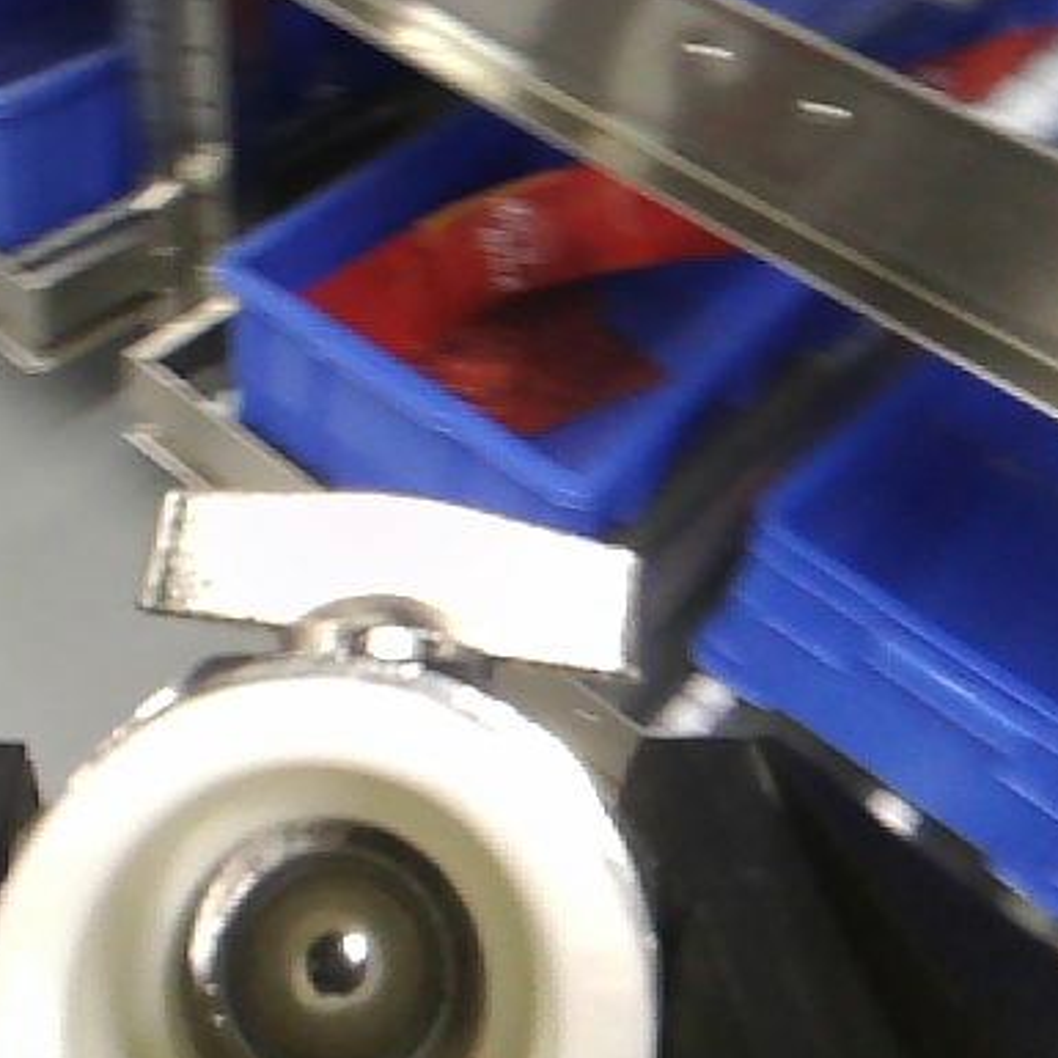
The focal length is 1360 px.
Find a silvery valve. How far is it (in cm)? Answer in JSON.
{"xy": [325, 916], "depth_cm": 11.8}
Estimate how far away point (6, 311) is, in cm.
138.1
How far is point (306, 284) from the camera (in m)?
1.244
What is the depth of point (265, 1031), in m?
0.116
